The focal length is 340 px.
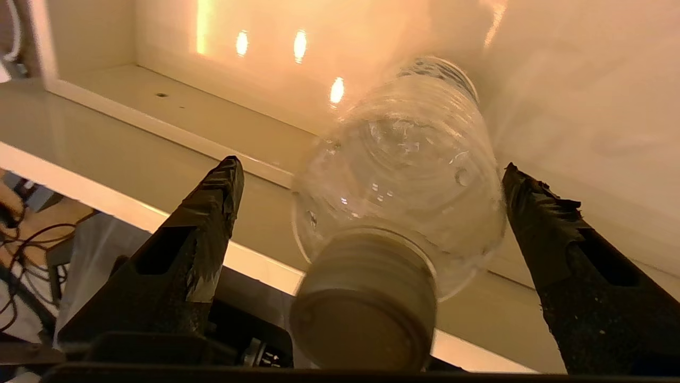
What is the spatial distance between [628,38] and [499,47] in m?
0.067

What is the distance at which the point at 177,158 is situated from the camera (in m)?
0.203

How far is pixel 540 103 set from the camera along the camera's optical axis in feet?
0.710

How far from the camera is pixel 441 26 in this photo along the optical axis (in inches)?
8.30

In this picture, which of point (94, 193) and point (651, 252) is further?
point (651, 252)

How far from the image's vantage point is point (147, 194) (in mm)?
173

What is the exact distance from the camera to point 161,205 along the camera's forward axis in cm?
16.9

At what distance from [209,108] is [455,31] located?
6.92 inches

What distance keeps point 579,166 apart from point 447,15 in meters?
0.133

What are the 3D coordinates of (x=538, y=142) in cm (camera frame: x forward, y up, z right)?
(22.6, 3.3, 13.1)

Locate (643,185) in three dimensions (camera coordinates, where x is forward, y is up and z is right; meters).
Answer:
(0.220, 0.004, 0.197)

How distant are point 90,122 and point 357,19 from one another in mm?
179

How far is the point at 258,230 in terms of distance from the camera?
0.570 feet

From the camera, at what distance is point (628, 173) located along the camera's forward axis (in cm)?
21.9

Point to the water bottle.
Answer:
[404,175]

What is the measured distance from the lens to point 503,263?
191mm

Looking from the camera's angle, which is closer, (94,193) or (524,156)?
(94,193)
